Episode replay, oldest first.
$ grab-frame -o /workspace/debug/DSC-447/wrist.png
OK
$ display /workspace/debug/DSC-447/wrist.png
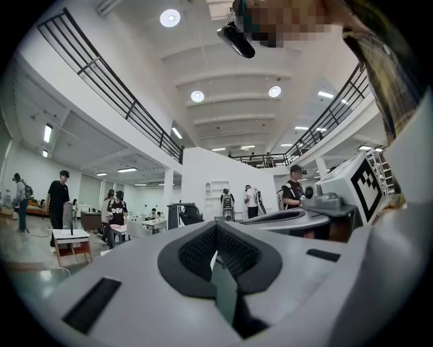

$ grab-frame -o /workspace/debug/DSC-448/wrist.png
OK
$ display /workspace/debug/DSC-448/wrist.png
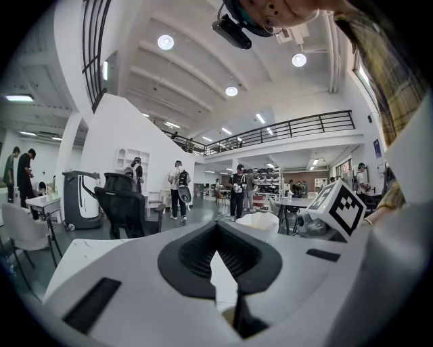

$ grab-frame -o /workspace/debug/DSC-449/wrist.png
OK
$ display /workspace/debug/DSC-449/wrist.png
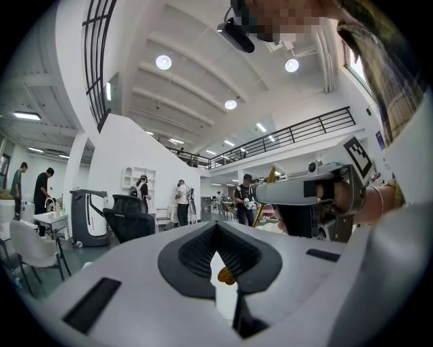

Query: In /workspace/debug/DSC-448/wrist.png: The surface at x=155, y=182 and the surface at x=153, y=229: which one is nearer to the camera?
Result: surface at x=153, y=229
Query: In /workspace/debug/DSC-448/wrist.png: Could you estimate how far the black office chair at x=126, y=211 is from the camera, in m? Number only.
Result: 0.66
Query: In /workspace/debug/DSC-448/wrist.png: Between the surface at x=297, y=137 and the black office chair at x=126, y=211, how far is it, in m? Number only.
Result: 4.61
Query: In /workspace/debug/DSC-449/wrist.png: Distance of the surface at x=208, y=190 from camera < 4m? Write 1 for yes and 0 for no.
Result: 0
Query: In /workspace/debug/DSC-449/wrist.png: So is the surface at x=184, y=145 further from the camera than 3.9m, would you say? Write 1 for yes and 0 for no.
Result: 1
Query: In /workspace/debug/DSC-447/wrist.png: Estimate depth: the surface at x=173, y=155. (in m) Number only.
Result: 4.35
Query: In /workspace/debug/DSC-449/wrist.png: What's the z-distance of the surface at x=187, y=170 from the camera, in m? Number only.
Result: 3.95
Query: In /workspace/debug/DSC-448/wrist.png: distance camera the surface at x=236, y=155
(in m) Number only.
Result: 4.82
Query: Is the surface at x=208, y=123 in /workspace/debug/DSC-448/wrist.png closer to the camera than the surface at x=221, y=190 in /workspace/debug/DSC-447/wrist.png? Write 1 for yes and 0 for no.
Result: 0
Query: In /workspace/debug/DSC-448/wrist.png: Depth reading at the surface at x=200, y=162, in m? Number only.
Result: 6.20
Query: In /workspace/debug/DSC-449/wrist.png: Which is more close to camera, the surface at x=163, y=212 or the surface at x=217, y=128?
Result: surface at x=163, y=212
